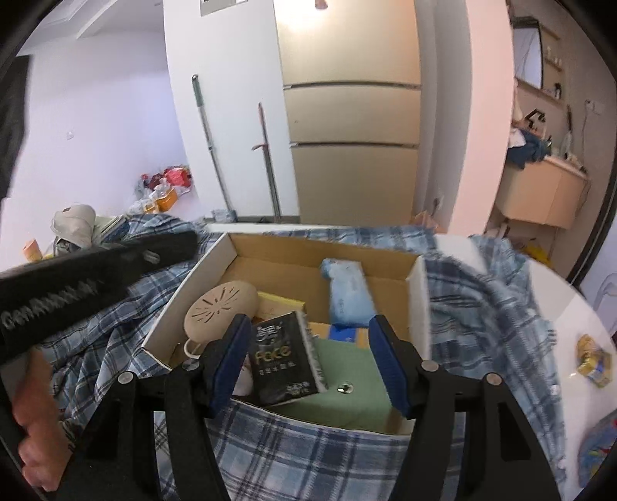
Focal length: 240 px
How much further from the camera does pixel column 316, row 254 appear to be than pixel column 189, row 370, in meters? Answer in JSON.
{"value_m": 0.205}
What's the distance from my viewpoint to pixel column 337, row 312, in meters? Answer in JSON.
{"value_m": 0.206}
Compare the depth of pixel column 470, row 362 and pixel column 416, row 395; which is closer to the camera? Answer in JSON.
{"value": "pixel column 416, row 395"}
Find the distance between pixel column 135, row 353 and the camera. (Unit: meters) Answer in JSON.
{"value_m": 0.200}
